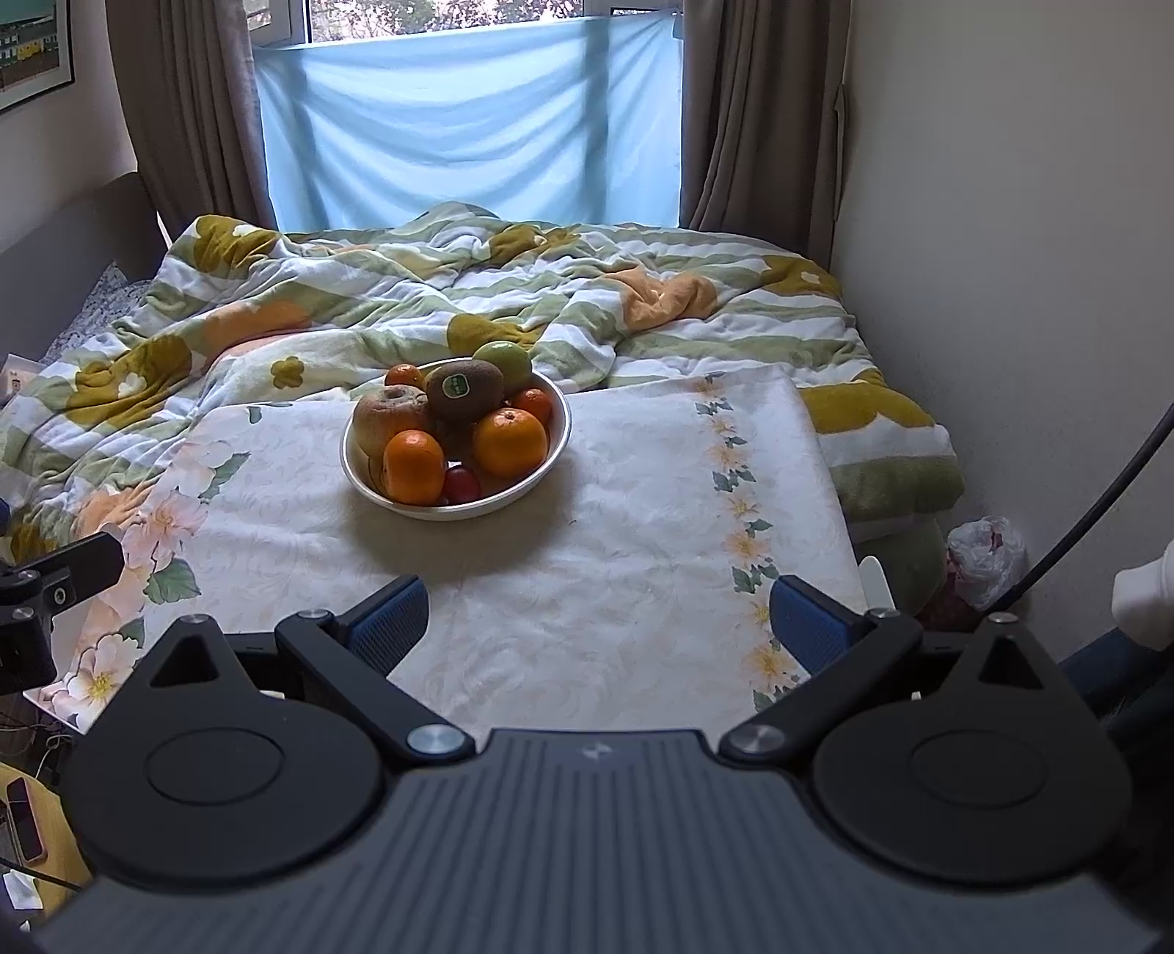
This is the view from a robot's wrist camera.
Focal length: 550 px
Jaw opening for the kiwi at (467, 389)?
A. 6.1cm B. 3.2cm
A
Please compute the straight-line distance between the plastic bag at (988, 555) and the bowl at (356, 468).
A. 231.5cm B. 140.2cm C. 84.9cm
C
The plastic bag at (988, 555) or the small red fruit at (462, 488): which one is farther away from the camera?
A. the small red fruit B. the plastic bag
B
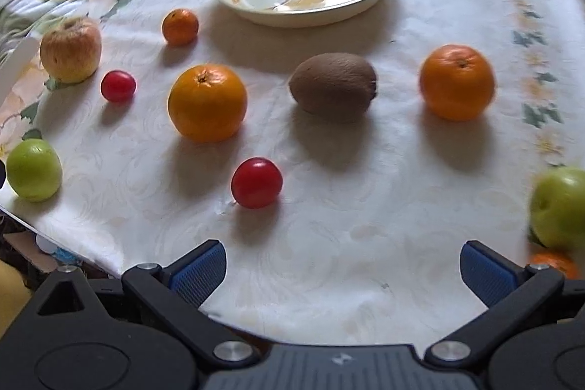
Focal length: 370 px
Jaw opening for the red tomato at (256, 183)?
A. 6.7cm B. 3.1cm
B
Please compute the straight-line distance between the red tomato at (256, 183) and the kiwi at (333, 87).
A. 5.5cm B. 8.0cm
B
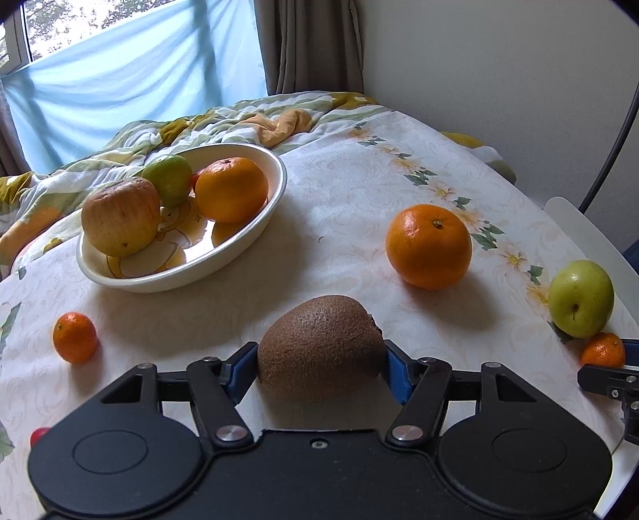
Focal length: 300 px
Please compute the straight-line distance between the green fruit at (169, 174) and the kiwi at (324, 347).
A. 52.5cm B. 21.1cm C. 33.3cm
B
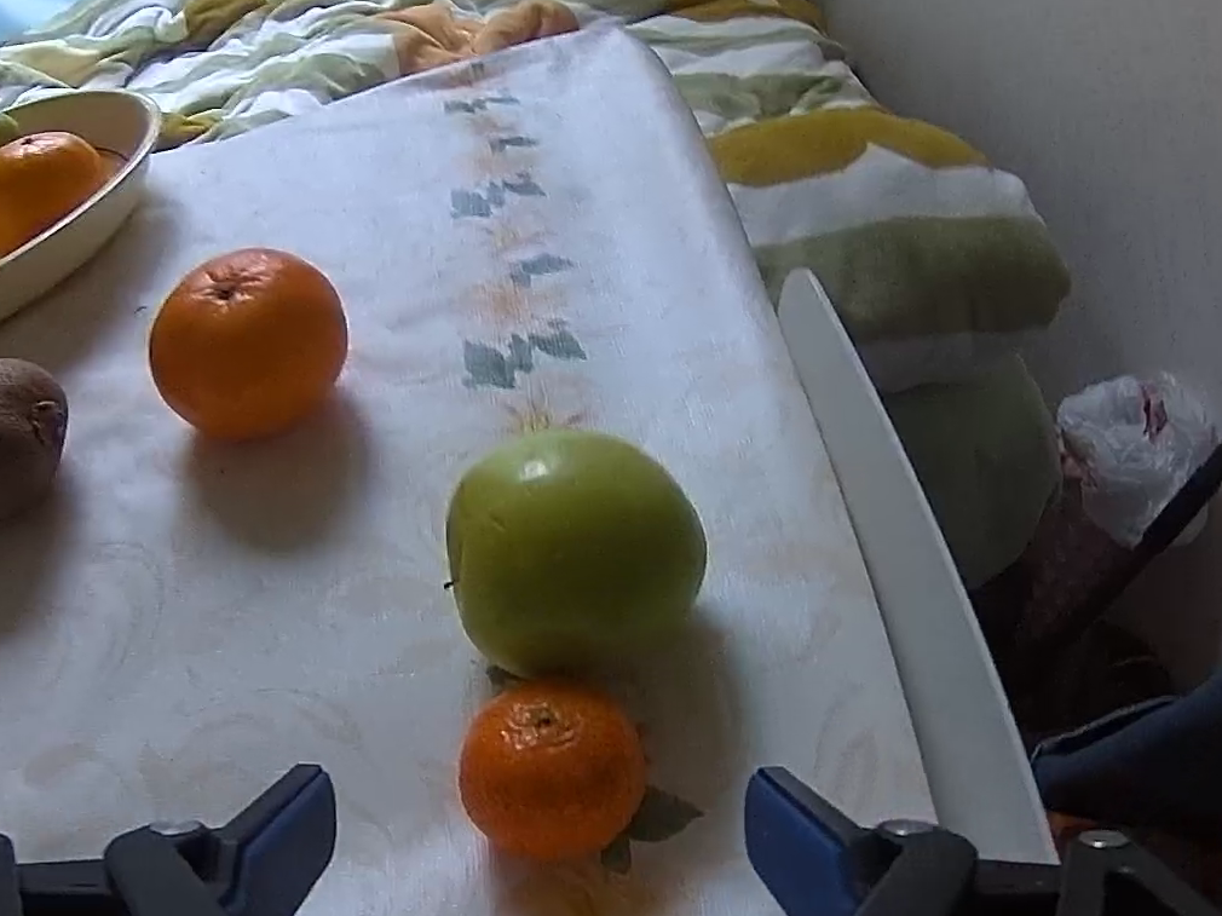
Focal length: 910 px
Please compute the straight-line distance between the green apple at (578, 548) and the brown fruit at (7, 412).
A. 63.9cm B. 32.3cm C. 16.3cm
C
